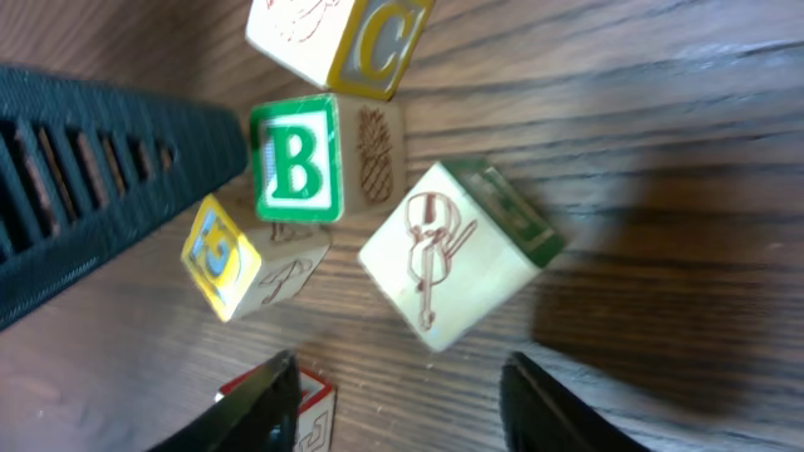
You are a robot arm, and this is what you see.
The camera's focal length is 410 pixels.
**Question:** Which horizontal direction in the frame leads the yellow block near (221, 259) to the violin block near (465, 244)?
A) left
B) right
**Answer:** B) right

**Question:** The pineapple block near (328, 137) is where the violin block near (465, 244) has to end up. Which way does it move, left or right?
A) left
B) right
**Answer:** A) left

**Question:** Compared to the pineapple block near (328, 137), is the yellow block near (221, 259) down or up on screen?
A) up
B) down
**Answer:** B) down

